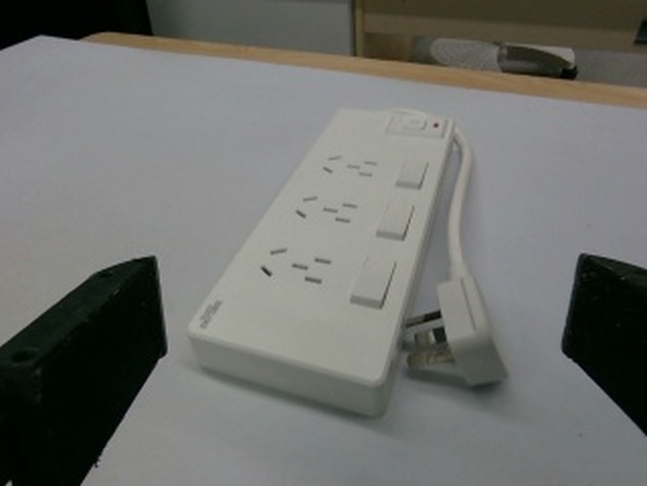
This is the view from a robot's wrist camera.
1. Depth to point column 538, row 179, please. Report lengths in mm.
287 millimetres.
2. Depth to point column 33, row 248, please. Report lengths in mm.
270 millimetres.
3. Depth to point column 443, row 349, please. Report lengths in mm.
179 millimetres.
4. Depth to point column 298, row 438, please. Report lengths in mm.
172 millimetres.
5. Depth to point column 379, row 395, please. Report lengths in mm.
166 millimetres.
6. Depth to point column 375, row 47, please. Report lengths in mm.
1592 millimetres.
